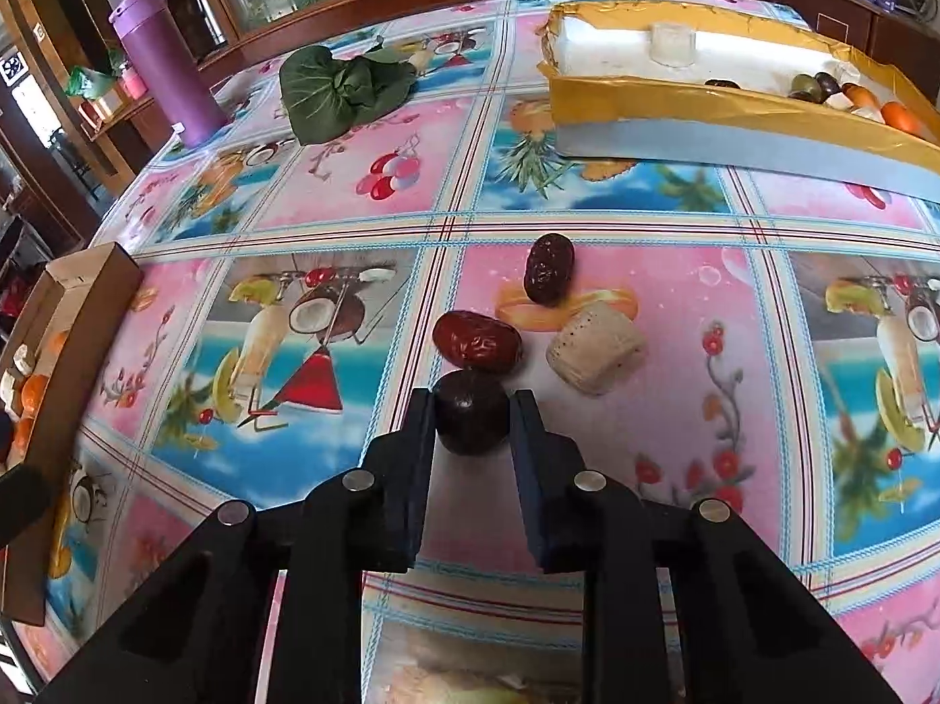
Reading the image from right to left, which do you come to first, the red date @ (477,341) or the purple flask?

the red date

In the camera view, does sliding the purple flask toward the dark red round fruit @ (471,411) mean moving it left or right?

right

Towing the red date @ (477,341) and the purple flask away from the lens together, is the red date @ (477,341) the trailing one?

yes

